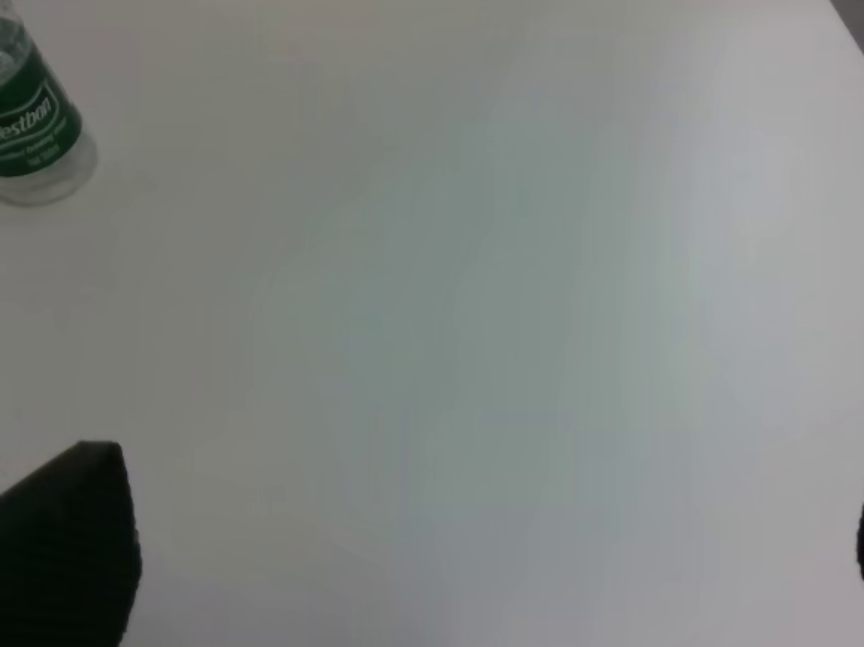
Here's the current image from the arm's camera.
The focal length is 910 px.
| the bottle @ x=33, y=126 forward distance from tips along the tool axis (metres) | 0.282 |
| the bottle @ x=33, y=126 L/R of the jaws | left |
